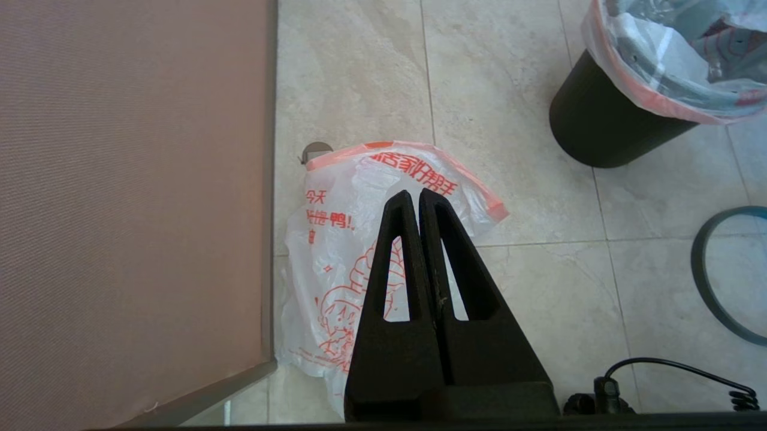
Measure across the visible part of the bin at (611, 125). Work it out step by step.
Real span ≈ 19.0 cm
Opposite edges: (558, 90), (650, 150)
Apparent span = √((650 - 558)² + (150 - 90)²) = 110 px
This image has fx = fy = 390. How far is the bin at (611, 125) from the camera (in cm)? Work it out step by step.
Distance from the camera = focal length × real span / apparent span = 390 × 19.0 / 110 = 67.4 cm
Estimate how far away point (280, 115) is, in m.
0.730
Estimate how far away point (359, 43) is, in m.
0.791
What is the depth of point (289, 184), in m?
0.695
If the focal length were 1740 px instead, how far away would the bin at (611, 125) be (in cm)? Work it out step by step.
Distance from the camera = focal length × real span / apparent span = 1740 × 19.0 / 110 = 300.5 cm
